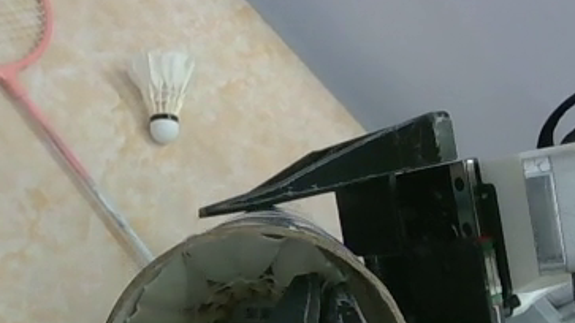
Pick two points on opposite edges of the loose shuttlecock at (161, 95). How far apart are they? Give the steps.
Physical size ≈ 8.5 cm
Edges: (161, 51), (161, 143)
Apparent size = 143 − 51 = 92 px
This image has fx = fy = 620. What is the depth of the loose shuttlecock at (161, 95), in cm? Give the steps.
Depth = focal length × physical size / apparent size = 620 × 8.5 / 92 = 57.3 cm
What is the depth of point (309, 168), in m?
0.284
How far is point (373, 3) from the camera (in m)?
0.794
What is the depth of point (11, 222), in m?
0.467
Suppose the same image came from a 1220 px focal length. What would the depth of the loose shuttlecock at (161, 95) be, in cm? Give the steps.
Depth = focal length × physical size / apparent size = 1220 × 8.5 / 92 = 112.7 cm
